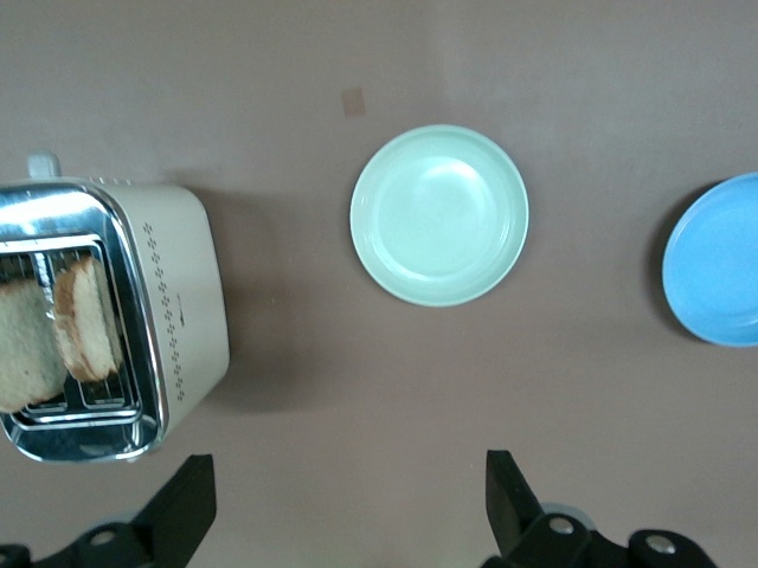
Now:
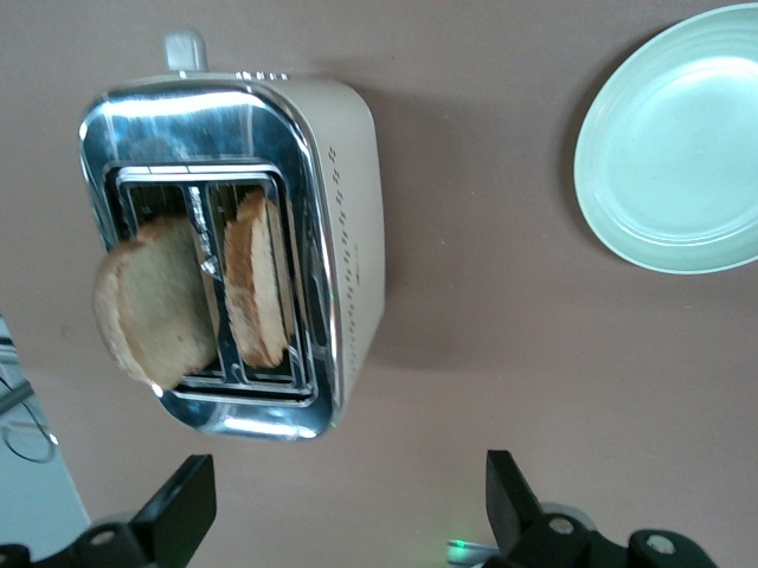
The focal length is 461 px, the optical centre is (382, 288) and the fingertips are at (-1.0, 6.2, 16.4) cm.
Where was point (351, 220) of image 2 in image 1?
[171, 275]
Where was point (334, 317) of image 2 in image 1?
[152, 345]
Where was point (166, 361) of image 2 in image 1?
[11, 389]
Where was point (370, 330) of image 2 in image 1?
[210, 373]
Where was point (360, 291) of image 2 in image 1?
[187, 332]
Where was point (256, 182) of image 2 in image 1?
[85, 248]
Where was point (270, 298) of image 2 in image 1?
[97, 329]
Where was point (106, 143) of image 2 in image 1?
out of view
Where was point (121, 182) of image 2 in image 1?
out of view
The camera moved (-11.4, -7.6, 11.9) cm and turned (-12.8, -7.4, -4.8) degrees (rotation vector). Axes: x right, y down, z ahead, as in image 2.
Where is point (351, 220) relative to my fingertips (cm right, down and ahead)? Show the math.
Match in image 1: (171, 275)
Lens distortion: small
Corrected for the turn = (171, 275) rotated by (12.8, 7.4, 4.8) degrees = (240, 158)
Disparity in x = 240 - 351 = -111 px
Pixels from centre = 240 - 382 = -142 px
Depth = (focal length · move right - pixels from centre · move ahead) / disparity = (461 · (-11.4) - (-142) · 11.9) / (-111) = (-5255.4 - (-1689.8)) / (-111) = -3565.6 / (-111) = 32.1 cm
Right of the camera = (x - centre x) · depth / focal length = (351 - 382) · 32.1 / 461 = -2.2 cm
Down from the camera = (y - centre y) · depth / focal length = (220 - 288) · 32.1 / 461 = -4.7 cm
Offset = (right, down, depth) - fingertips = (-2.2, -4.7, 32.1) - (-1.0, 6.2, 16.4) = (-1.2, -10.9, 15.7) cm
Would closing now pinch that exact spot? no
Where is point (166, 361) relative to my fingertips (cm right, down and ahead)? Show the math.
Match in image 1: (11, 389)
Lens distortion: small
Corrected for the turn = (11, 389) rotated by (12.8, 7.4, 4.8) degrees = (103, 255)
Disparity in y = 255 - 361 = -106 px
Pixels from centre = 255 - 288 = -33 px
Depth = (focal length · move down - pixels from centre · move ahead) / disparity = (461 · (-7.6) - (-33) · 11.9) / (-106) = (-3503.6 - (-392.7)) / (-106) = -3110.9 / (-106) = 29.3 cm
Right of the camera ≈ -13.9 cm
Down from the camera ≈ 4.7 cm
Offset = (right, down, depth) - fingertips = (-13.9, 4.7, 29.3) - (-1.0, 6.2, 16.4) = (-12.9, -1.5, 12.9) cm
Would closing now pinch that exact spot? no
